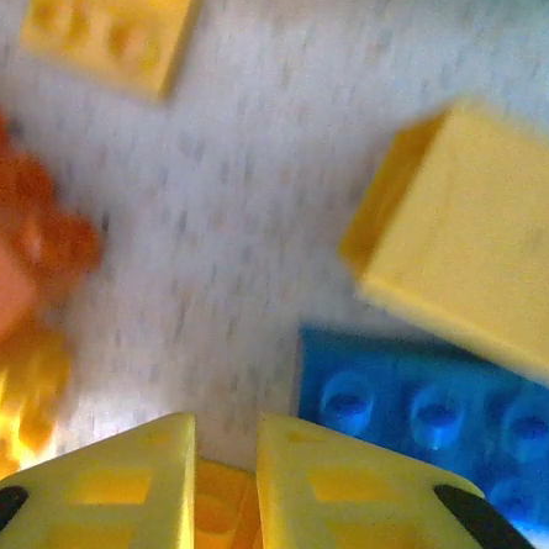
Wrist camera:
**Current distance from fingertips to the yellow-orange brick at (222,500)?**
2.6 centimetres

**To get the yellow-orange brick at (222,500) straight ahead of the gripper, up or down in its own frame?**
down

